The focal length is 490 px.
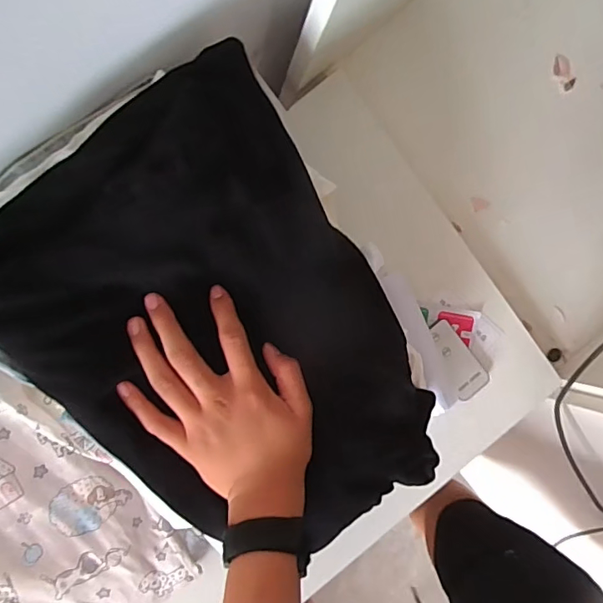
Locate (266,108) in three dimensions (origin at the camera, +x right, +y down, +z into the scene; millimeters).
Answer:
(-26, -138, 363)

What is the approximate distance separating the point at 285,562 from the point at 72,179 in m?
0.293

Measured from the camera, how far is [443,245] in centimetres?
51.1

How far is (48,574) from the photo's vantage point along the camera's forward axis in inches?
15.26

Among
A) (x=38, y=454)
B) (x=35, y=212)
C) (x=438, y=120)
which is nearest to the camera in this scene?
(x=35, y=212)

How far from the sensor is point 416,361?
0.432 m

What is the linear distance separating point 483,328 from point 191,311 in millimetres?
315

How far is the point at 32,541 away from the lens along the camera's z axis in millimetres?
396

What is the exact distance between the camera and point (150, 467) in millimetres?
357

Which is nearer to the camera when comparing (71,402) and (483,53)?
(71,402)

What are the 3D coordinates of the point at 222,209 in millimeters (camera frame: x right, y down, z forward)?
(-55, -62, 336)

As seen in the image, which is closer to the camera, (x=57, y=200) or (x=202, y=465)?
(x=57, y=200)

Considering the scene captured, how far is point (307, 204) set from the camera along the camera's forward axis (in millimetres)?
377

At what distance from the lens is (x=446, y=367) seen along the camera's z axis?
0.496 m

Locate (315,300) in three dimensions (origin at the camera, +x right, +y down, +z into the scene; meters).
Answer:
(0.010, 0.000, 0.378)

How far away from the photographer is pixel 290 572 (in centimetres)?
32.2

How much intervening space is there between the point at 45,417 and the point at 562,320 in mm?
531

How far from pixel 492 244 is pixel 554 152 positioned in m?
0.120

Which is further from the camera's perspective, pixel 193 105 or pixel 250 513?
pixel 250 513

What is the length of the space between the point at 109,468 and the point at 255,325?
7.58 inches

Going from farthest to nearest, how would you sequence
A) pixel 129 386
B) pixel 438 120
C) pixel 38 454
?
pixel 438 120
pixel 38 454
pixel 129 386

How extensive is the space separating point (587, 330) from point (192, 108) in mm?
480

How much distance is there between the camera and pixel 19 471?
15.71 inches
